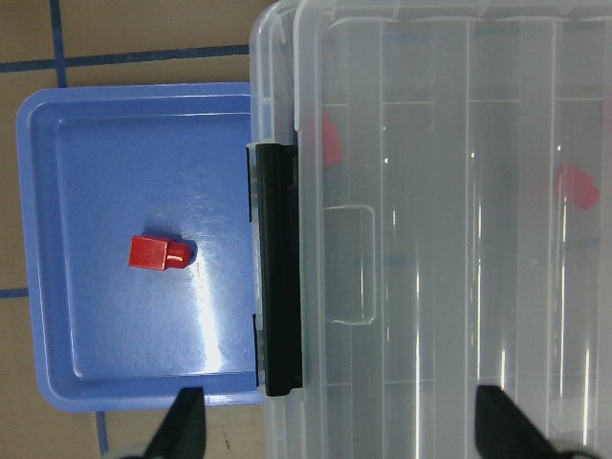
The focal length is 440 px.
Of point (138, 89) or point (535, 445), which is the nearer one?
point (535, 445)

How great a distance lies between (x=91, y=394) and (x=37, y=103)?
304 millimetres

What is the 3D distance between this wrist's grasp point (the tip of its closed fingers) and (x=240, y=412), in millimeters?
371

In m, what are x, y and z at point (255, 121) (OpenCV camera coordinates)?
(-0.038, -0.075, 0.310)

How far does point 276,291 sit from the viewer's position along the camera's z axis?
0.31m

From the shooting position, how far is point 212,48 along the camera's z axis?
0.47 m

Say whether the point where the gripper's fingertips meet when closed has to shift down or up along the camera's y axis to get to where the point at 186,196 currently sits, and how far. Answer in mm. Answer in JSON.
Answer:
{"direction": "up", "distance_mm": 93}

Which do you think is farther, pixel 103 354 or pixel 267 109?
pixel 103 354

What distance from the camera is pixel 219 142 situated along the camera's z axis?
0.47 m

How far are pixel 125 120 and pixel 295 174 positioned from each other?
0.828 feet

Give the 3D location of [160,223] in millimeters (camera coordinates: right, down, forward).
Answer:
(-161, -6, 475)

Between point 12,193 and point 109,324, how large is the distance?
6.81 inches

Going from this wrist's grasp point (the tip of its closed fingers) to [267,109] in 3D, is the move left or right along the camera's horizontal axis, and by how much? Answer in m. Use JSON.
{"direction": "left", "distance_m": 0.041}

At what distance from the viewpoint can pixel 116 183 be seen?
0.47 metres

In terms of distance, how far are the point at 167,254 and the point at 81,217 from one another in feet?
0.35

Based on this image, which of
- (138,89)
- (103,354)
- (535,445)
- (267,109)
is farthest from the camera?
(103,354)

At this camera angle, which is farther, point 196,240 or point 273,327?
point 196,240

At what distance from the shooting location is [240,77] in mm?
468

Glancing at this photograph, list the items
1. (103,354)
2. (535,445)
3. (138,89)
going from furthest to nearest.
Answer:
(103,354) → (138,89) → (535,445)

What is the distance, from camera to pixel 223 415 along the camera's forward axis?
48.9 cm

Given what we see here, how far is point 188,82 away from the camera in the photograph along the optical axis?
1.535ft

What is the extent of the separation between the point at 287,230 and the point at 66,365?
1.080 feet

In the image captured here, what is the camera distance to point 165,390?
47.2 cm

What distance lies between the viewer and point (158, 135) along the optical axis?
1.538 feet

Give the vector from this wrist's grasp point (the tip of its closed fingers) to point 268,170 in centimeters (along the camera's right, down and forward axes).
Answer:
(-4.0, -9.8, 14.2)

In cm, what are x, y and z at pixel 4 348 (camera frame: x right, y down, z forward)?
(-33.3, 13.0, 47.9)

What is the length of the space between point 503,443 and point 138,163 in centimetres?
43.9
